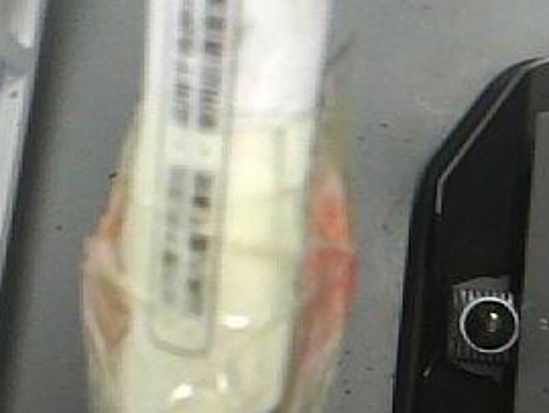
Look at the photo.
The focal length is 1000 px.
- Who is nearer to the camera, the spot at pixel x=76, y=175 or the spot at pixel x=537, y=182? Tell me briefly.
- Closer: the spot at pixel x=537, y=182
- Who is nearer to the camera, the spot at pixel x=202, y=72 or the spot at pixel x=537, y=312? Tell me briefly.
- Closer: the spot at pixel x=202, y=72
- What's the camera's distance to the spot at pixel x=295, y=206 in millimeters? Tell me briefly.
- The depth is 85 millimetres.
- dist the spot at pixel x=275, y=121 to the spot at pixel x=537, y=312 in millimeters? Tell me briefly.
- It's about 795 millimetres.
